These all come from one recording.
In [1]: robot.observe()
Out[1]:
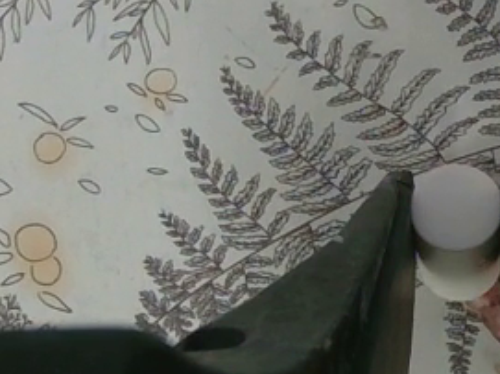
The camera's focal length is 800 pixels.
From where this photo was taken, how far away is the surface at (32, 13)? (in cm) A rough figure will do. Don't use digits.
Twenty-two centimetres.
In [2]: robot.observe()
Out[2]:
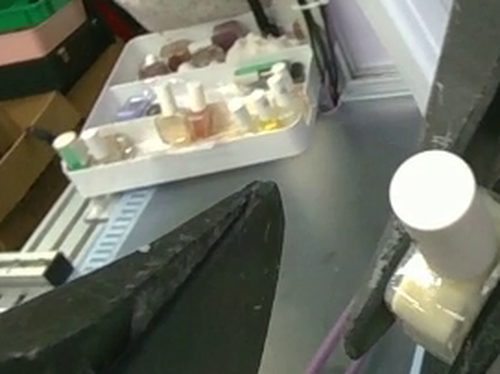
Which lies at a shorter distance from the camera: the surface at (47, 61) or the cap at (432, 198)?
The cap at (432, 198).
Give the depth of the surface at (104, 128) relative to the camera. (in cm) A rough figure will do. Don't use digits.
Ninety-five centimetres.
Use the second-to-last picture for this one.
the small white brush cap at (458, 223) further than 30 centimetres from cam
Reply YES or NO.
NO.
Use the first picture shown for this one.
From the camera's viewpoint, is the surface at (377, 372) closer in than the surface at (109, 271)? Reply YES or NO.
YES.
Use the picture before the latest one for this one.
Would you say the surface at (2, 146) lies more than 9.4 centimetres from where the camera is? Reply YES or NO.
YES.
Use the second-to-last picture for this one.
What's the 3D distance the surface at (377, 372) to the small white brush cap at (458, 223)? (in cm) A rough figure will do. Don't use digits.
Three centimetres.
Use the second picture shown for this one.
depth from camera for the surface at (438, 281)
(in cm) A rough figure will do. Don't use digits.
Seventeen centimetres.
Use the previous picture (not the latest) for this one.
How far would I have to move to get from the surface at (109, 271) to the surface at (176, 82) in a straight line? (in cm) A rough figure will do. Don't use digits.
Five centimetres.
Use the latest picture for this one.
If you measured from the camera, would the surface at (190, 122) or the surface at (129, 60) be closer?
The surface at (190, 122).
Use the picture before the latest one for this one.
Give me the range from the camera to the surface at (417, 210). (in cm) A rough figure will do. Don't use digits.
Thirteen centimetres.
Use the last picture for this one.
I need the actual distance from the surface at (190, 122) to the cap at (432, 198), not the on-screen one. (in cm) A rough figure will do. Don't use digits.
Seventy-seven centimetres.
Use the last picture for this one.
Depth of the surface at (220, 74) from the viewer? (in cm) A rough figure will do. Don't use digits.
Ninety-five centimetres.
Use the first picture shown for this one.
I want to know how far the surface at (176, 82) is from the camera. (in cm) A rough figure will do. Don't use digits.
Twenty-one centimetres.
